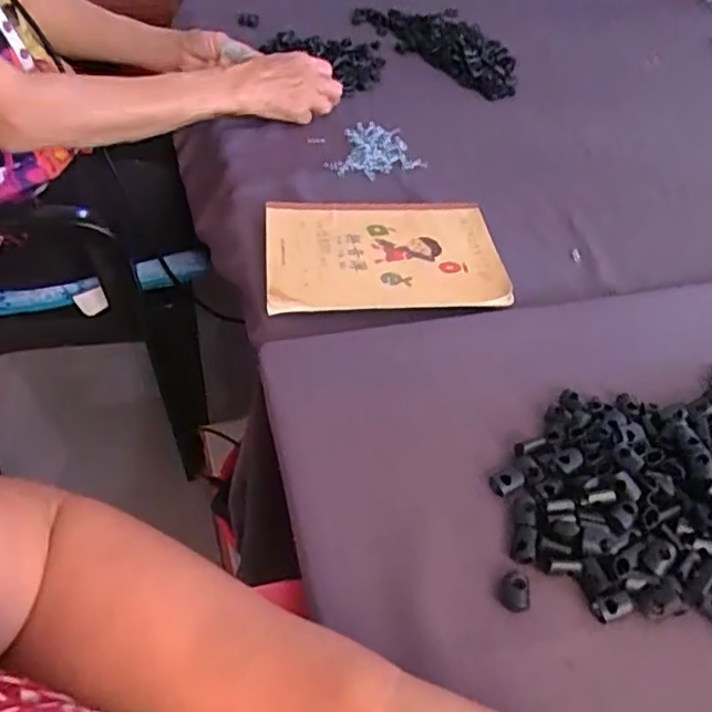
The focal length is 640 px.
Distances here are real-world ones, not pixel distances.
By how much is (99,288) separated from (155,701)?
586 millimetres

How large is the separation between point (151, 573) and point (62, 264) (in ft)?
1.78

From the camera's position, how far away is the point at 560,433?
1.407ft

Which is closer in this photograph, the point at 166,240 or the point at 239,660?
the point at 239,660

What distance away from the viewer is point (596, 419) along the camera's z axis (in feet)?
1.42

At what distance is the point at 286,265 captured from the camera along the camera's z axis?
55.3 cm

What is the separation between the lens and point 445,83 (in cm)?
88.7

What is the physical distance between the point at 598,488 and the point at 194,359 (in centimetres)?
58.6

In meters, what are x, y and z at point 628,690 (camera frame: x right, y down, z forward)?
(0.144, 0.176, 0.336)

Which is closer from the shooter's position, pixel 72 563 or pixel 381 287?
pixel 72 563

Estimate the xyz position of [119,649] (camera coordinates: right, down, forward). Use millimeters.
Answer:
(-102, 126, 283)

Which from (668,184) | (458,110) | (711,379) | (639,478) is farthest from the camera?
(458,110)

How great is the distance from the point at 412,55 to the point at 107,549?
0.90 metres

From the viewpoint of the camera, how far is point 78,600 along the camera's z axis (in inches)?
11.45

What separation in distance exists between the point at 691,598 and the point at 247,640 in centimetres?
25.3

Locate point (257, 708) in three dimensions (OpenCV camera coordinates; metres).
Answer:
(-0.041, 0.147, 0.272)

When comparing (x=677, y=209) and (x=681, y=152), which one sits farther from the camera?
(x=681, y=152)

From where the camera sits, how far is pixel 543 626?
0.35 metres

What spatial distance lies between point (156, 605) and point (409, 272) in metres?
0.36

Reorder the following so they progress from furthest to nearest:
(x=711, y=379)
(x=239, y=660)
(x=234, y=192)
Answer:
(x=234, y=192) → (x=711, y=379) → (x=239, y=660)

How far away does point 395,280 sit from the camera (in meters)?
0.56

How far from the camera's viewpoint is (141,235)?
31.08 inches

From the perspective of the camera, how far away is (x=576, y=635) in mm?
351
